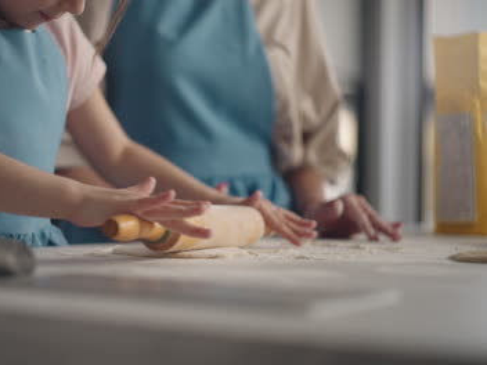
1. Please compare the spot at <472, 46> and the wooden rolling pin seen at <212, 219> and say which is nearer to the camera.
wooden rolling pin seen at <212, 219>
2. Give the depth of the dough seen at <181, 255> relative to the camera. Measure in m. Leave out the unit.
1.344
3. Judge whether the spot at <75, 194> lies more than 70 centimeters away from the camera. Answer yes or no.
Yes
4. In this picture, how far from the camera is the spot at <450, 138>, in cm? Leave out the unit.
200.1
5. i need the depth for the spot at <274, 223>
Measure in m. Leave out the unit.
1.599
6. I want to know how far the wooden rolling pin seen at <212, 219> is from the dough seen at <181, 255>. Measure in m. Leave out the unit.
0.077
